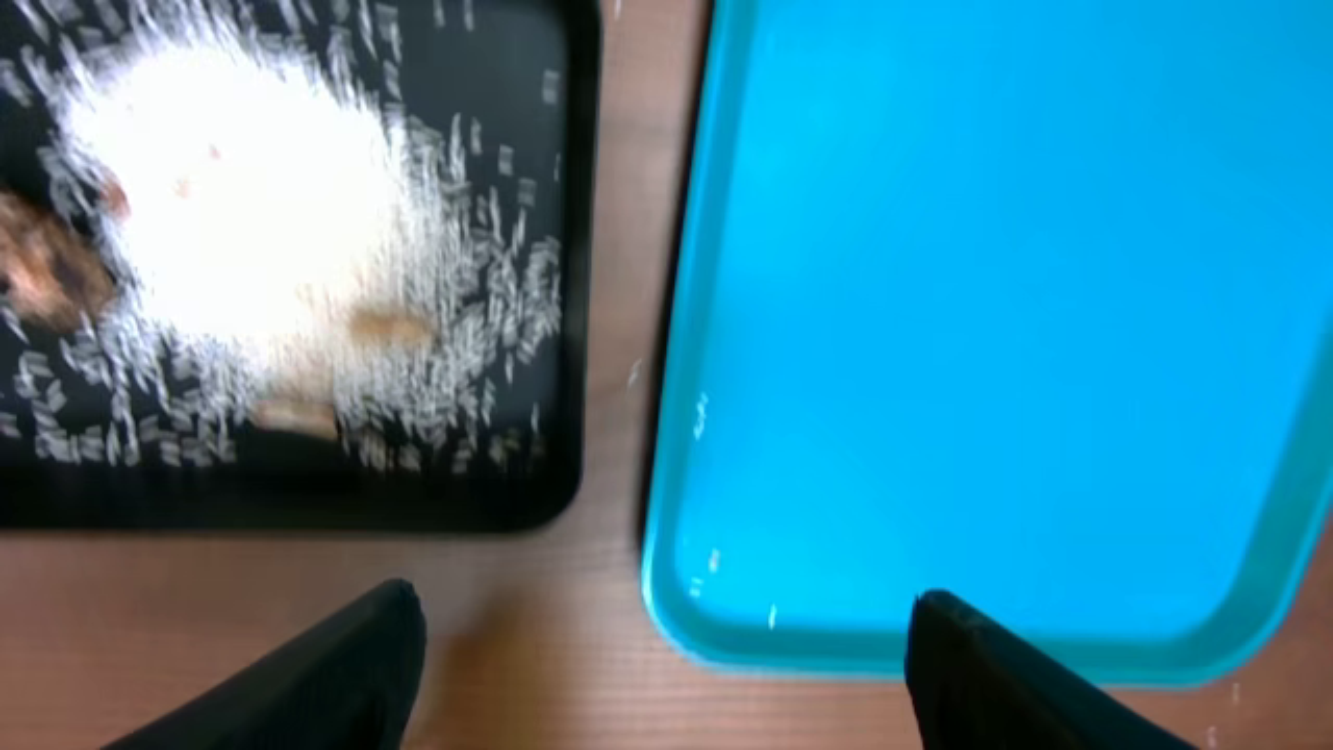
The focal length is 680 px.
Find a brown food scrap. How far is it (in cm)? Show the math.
Position in the image: (280, 415)
Edge pixels: (256, 410), (336, 423)
Apparent size = sqrt((336 - 256)^2 + (423 - 410)^2) = 81 px
True size ≈ 2.8 cm
Depth = focal length * true size / apparent size = 680 * 2.8 / 81 = 23.5 cm
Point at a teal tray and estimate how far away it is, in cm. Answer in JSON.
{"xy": [996, 386], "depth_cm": 27.8}
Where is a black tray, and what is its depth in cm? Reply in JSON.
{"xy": [473, 69], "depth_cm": 22.5}
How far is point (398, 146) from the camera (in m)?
0.226
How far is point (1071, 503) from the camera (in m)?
0.296
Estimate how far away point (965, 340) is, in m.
0.271
